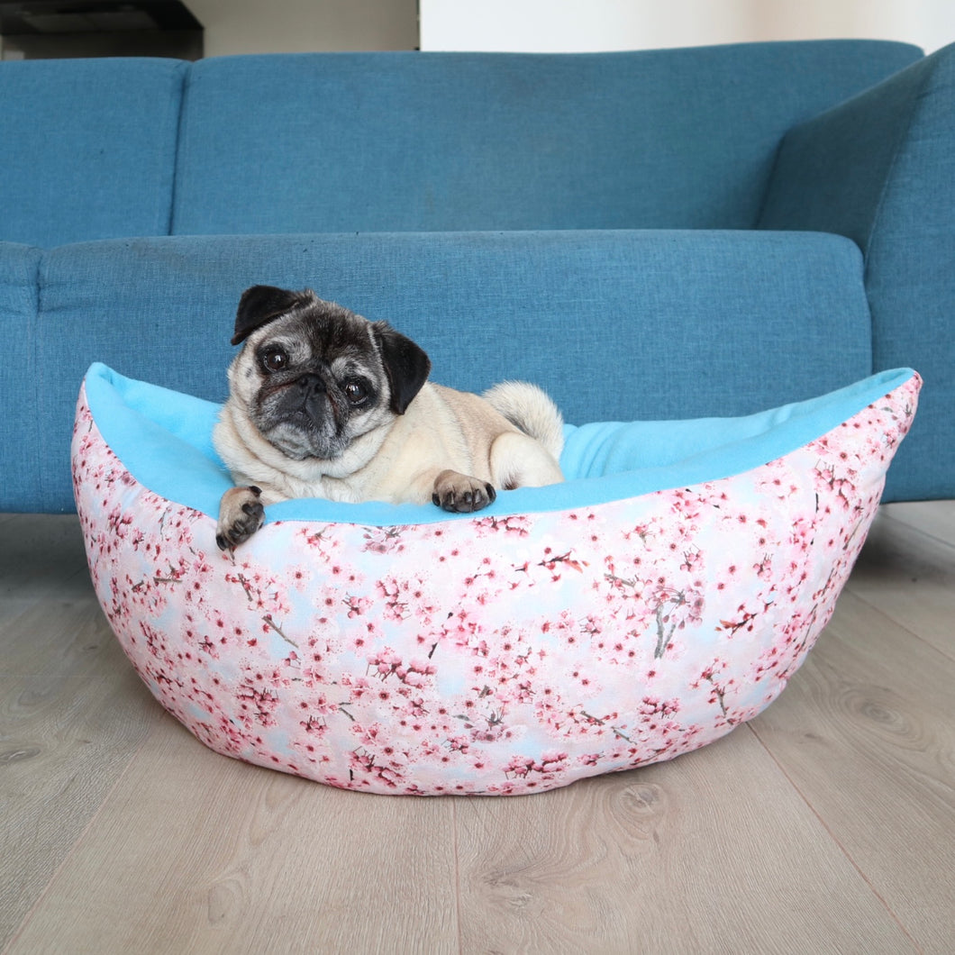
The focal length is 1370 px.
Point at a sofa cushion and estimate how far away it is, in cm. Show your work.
Pixel: (479, 317)
Opposite edges: (44, 312), (863, 317)
Apparent size = sqrt((863 - 44)**2 + (317 - 312)**2) = 819 px
Physical size ~ 87.7 cm
Depth = focal length * physical size / apparent size = 1370 * 87.7 / 819 = 146.7 cm
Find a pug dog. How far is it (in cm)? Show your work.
Pixel: (365, 417)
Opposite edges: (230, 395), (559, 451)
Apparent size = sqrt((559 - 230)**2 + (451 - 395)**2) = 334 px
Physical size ~ 30.7 cm
Depth = focal length * physical size / apparent size = 1370 * 30.7 / 334 = 125.9 cm
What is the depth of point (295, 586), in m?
1.03
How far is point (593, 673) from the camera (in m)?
1.04
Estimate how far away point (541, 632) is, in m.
1.03
